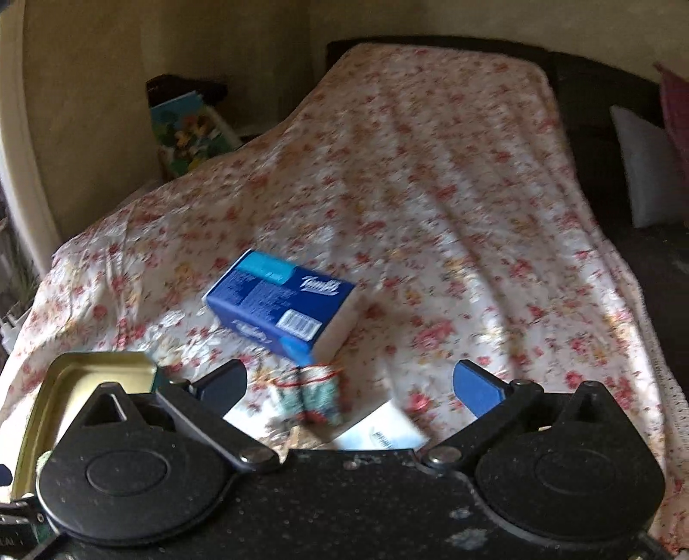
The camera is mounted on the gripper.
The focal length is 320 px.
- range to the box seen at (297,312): 0.30 metres
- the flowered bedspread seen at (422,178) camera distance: 0.60 metres
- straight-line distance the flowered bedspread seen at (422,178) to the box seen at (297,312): 0.42 metres
